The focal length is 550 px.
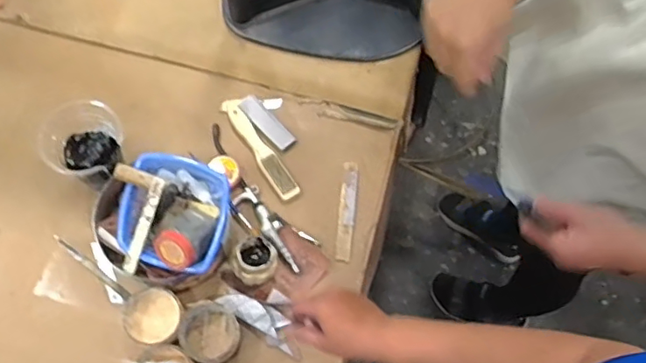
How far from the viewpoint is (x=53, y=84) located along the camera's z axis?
0.932m

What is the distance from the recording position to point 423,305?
1.448m

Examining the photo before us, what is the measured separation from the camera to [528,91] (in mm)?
704

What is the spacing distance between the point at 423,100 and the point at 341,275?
490 mm

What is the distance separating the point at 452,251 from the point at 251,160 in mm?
817

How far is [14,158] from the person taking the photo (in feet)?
2.878

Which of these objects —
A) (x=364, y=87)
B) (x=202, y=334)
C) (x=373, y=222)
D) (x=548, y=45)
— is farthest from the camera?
(x=364, y=87)

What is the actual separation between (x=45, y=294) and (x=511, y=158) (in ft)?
2.321

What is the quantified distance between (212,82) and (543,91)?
0.535m

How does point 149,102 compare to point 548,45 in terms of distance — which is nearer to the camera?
point 548,45

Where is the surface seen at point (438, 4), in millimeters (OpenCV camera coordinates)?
(111, -170, 548)

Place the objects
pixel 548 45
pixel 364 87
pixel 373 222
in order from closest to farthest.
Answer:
pixel 548 45
pixel 373 222
pixel 364 87

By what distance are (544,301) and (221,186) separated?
920mm

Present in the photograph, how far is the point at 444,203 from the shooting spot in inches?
60.40

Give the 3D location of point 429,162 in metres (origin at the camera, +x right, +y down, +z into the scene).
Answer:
(0.311, -0.055, 1.644)

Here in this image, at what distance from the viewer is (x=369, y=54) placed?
3.261ft

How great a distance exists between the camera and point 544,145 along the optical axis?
72.8 cm

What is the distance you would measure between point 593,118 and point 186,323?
0.601m

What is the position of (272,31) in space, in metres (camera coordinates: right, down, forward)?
(-0.091, -0.266, 1.000)

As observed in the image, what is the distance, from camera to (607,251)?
1.987 ft

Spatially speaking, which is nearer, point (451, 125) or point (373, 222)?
point (373, 222)

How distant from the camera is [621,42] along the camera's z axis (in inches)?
23.10

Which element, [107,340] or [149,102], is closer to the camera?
[107,340]
